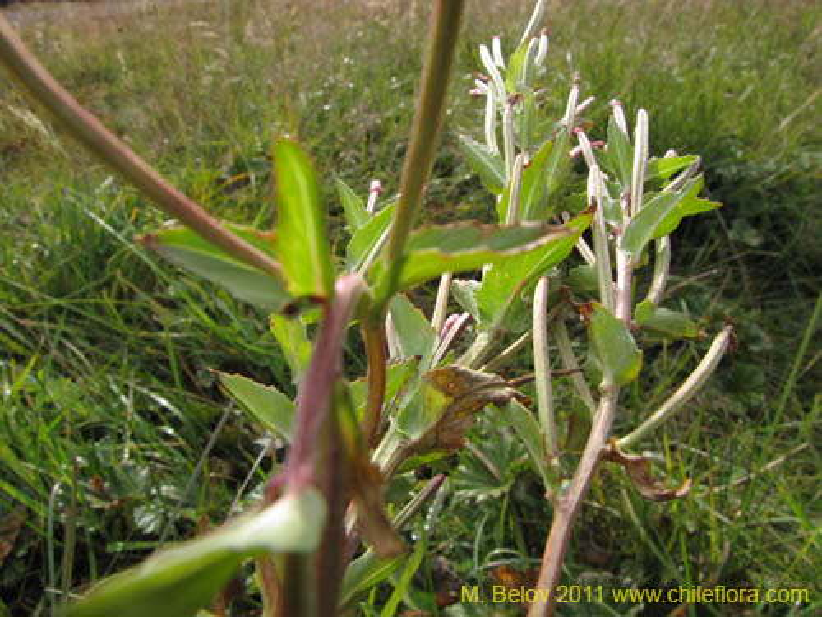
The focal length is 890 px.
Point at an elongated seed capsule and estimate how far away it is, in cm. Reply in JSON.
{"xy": [600, 239], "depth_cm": 26.1}
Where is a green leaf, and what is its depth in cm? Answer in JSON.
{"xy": [466, 249], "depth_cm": 16.3}
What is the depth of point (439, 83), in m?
0.146
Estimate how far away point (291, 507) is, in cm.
13.0
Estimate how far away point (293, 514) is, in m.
0.129
